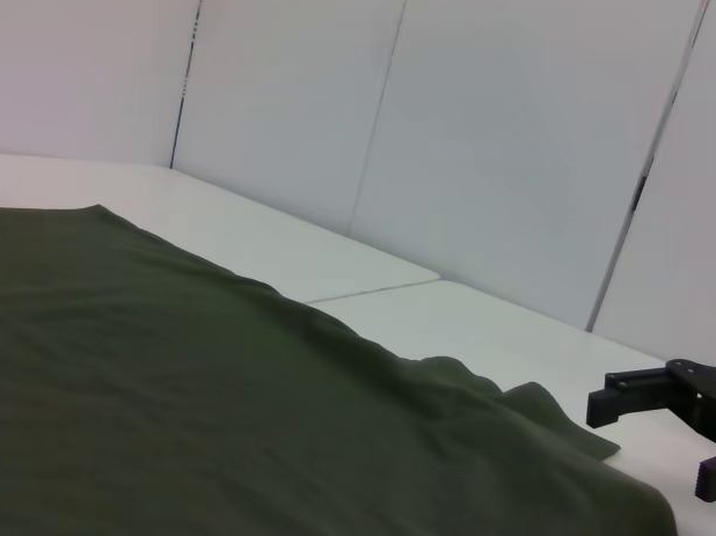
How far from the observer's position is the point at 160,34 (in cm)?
109.1

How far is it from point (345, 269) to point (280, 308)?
0.757ft

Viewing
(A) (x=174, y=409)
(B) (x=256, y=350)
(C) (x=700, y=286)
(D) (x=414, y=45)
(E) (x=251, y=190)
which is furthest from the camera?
(E) (x=251, y=190)

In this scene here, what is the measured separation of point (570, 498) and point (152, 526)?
0.24m

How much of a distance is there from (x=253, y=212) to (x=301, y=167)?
104 millimetres

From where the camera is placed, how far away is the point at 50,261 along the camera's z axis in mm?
603

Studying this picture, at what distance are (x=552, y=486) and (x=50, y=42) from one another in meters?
0.87

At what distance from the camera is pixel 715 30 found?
2.458ft

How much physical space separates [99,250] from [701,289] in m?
0.63

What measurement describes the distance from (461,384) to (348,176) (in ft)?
1.72

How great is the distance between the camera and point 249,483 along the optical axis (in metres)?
0.36

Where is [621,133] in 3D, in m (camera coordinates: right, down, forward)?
(0.297, -0.152, 0.809)

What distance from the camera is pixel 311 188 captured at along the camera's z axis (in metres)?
1.05

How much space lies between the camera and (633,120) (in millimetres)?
802

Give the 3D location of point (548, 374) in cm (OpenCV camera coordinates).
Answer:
(17.7, 10.0, 66.2)

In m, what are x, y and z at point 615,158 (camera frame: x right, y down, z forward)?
(0.293, -0.125, 0.815)

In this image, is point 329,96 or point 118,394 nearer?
point 118,394

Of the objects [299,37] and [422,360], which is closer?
[422,360]

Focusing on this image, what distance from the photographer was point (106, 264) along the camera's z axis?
2.070 ft

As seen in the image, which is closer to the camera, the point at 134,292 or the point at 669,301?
the point at 134,292

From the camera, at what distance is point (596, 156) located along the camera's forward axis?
32.55 inches

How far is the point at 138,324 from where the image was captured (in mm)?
521

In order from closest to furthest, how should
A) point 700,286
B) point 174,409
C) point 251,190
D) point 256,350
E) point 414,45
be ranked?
1. point 174,409
2. point 256,350
3. point 700,286
4. point 414,45
5. point 251,190
